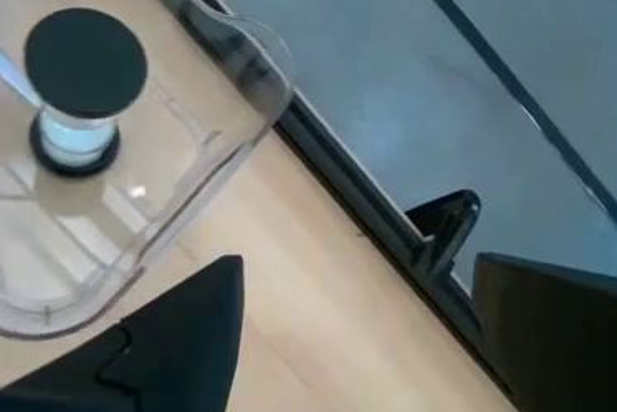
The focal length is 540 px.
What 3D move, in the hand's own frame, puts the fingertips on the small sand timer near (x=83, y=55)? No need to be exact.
4 inches to the left / 1 inch up / 5 inches forward
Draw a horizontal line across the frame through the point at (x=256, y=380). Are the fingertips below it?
no
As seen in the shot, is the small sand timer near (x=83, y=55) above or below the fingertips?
above
